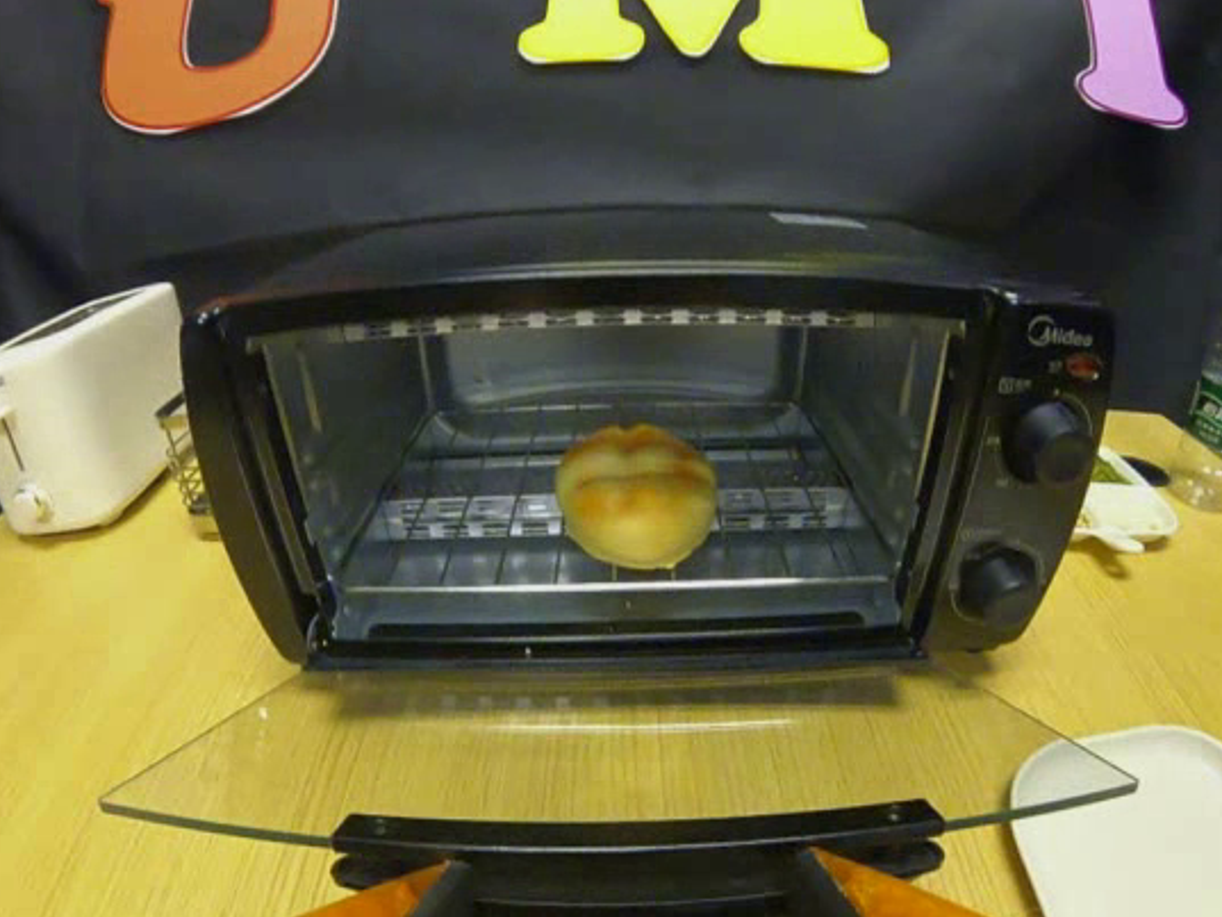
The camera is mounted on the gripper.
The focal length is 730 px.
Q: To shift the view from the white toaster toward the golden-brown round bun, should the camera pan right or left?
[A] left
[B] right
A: [B]
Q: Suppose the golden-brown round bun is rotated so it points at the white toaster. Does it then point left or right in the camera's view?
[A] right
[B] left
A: [B]
